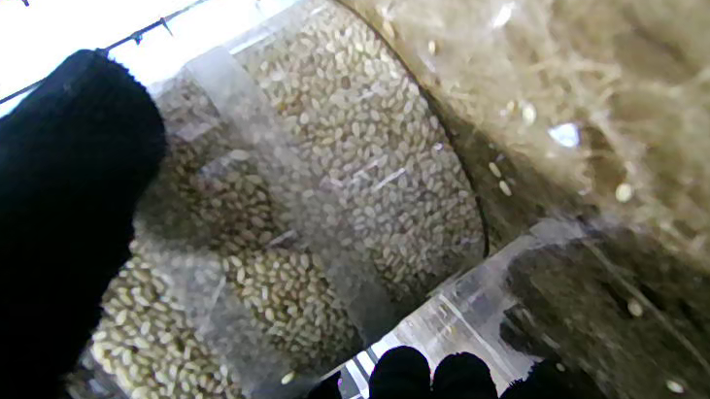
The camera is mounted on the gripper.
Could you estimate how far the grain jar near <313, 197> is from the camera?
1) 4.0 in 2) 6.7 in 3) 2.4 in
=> 1) 4.0 in
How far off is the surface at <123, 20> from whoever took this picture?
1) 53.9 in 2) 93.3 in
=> 2) 93.3 in
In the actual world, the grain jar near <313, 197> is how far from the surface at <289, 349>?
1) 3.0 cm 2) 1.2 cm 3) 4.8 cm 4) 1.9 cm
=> 1) 3.0 cm
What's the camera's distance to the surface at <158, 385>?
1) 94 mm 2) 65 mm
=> 1) 94 mm
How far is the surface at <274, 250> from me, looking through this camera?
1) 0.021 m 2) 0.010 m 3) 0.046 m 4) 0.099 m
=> 4) 0.099 m
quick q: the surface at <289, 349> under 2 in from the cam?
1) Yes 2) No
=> 2) No
